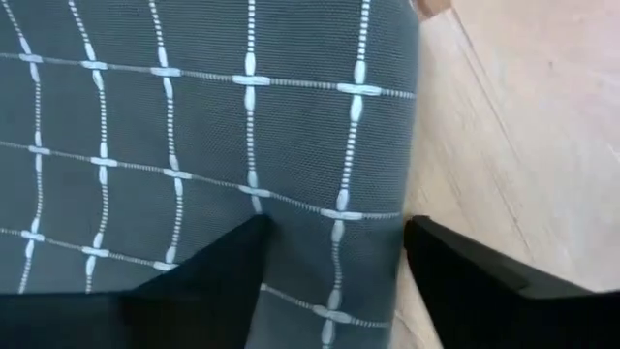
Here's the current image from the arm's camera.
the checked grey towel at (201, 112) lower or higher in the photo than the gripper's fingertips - higher
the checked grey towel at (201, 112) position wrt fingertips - 4.7 centimetres left, 3.9 centimetres up, 0.8 centimetres forward
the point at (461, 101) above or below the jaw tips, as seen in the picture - above
